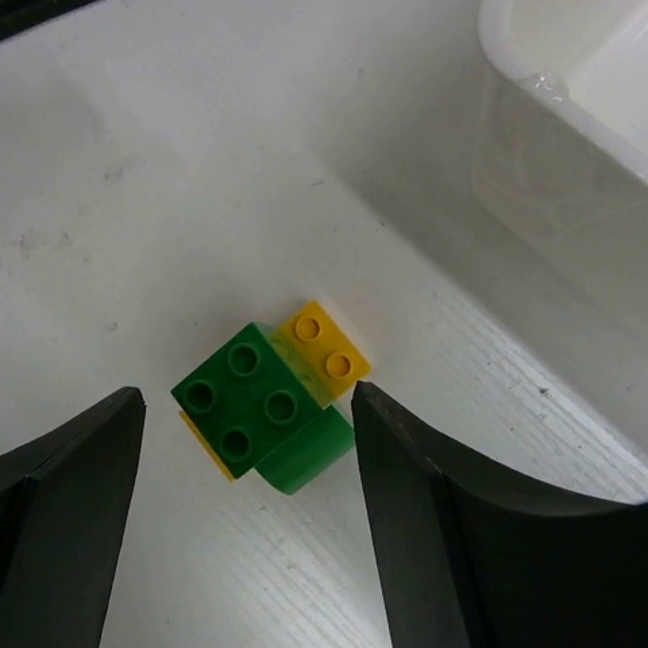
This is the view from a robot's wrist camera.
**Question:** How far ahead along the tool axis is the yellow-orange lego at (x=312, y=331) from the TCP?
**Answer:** Something like 34 mm.

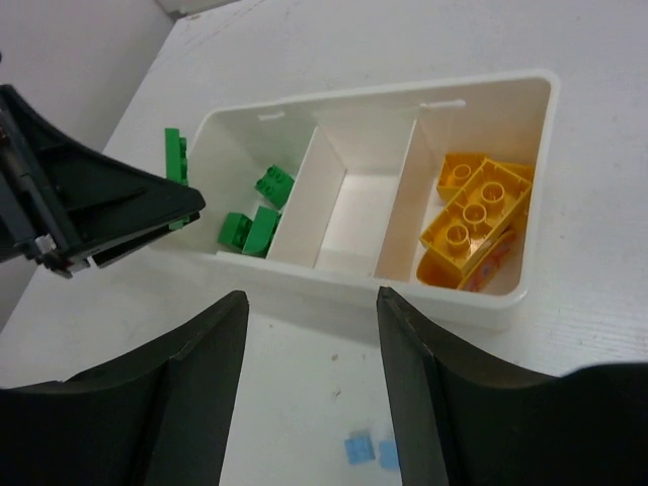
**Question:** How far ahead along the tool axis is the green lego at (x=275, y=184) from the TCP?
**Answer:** Something like 216 mm.

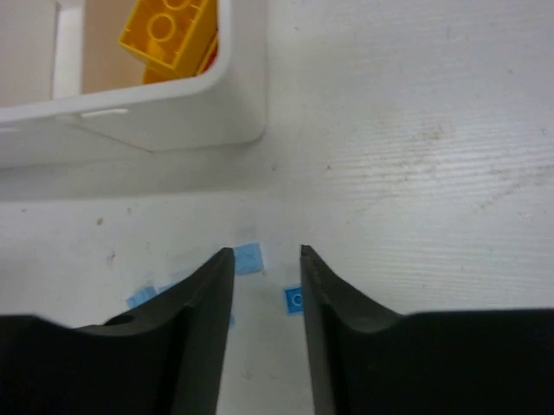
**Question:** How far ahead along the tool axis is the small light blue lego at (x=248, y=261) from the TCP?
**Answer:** Something like 23 mm.

